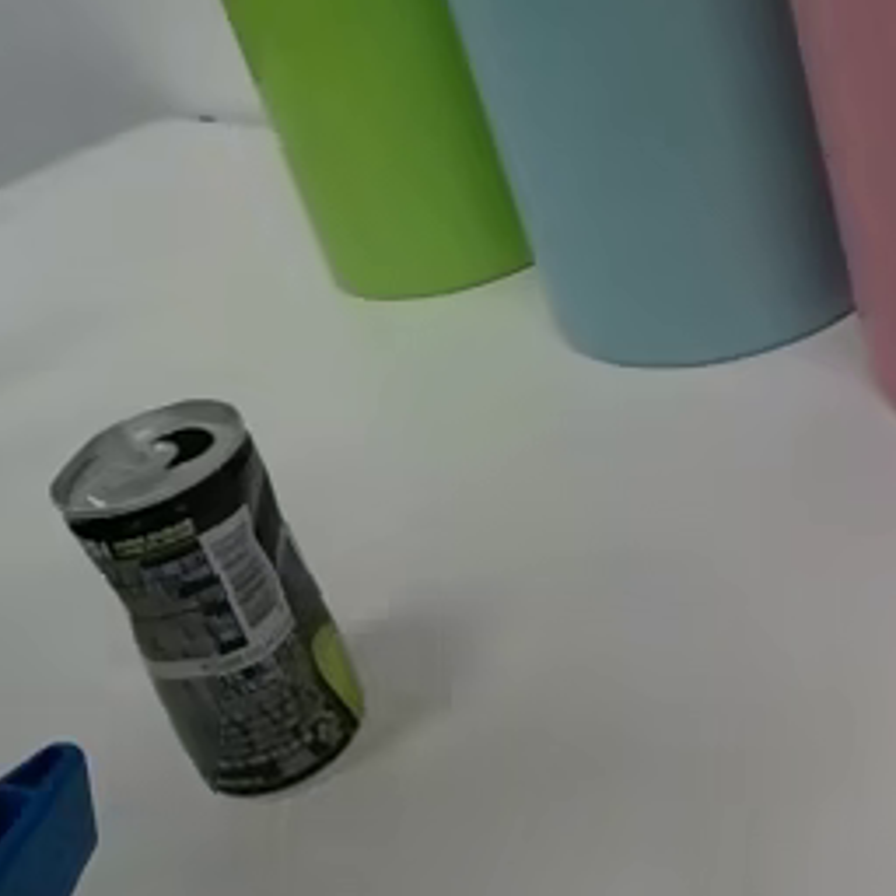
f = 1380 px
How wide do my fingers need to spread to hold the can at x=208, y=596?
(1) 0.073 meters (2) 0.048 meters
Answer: (2) 0.048 meters
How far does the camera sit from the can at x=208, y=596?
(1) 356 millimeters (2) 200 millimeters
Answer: (1) 356 millimeters
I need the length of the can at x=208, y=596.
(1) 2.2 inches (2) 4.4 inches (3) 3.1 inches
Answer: (2) 4.4 inches
